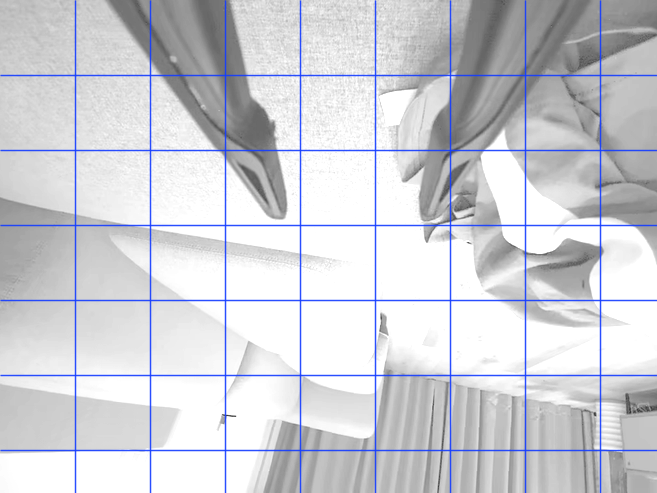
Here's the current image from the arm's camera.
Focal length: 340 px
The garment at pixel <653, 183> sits 0.174 meters from the camera.
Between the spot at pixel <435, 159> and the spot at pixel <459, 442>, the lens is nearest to the spot at pixel <435, 159>.
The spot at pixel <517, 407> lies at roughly 3.247 meters from the camera.
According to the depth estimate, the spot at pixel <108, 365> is 0.924 meters from the camera.
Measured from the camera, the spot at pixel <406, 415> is 3.403 meters away.
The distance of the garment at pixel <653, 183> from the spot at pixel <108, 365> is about 1.134 meters.
